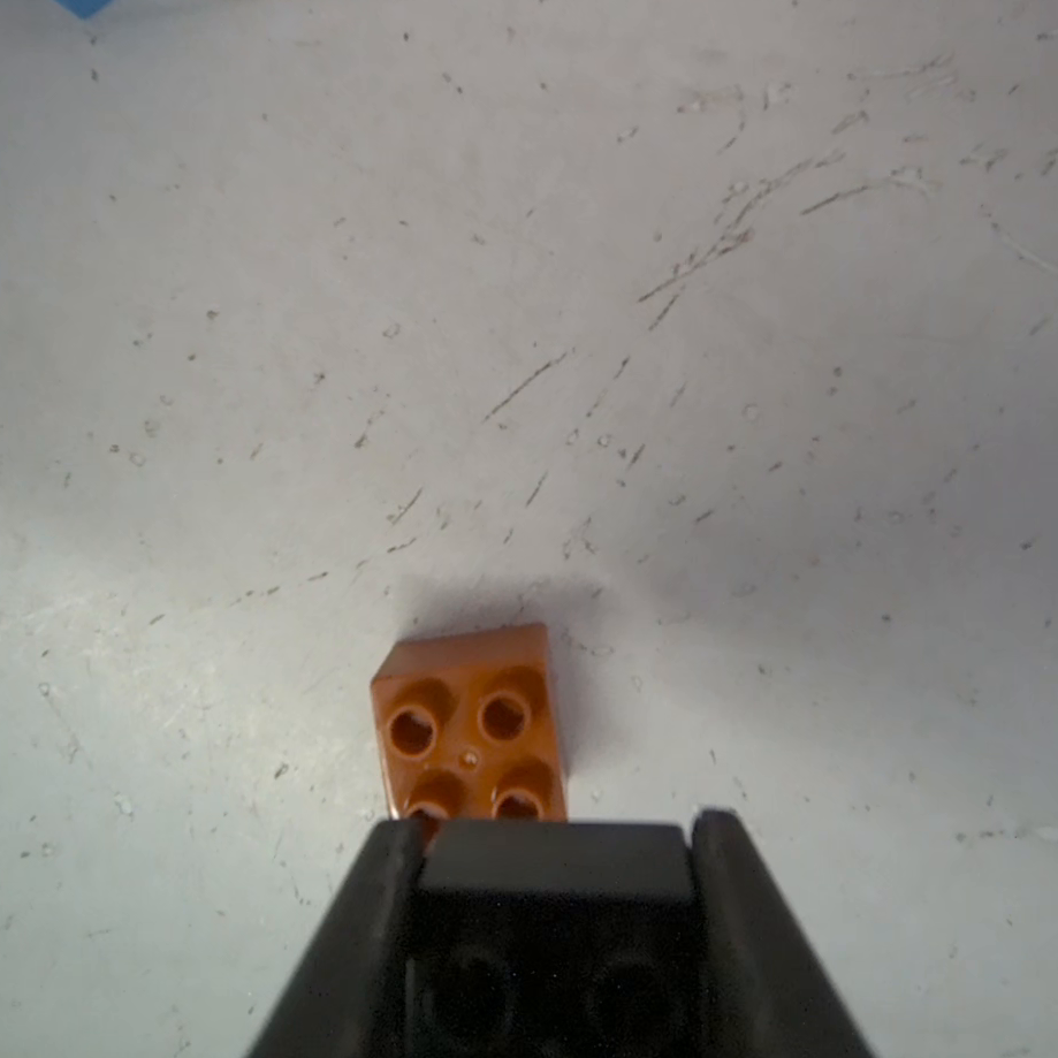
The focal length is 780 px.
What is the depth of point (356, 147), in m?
0.154
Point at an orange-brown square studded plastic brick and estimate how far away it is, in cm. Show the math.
Position in the image: (457, 691)
Edge pixels: (379, 740), (554, 721)
Apparent size = sqrt((554 - 379)^2 + (740 - 721)^2) = 176 px
True size: about 3.1 cm
Distance from the camera = focal length * true size / apparent size = 780 * 3.1 / 176 = 13.7 cm
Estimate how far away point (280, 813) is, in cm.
16.0
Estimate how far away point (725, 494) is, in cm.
15.5
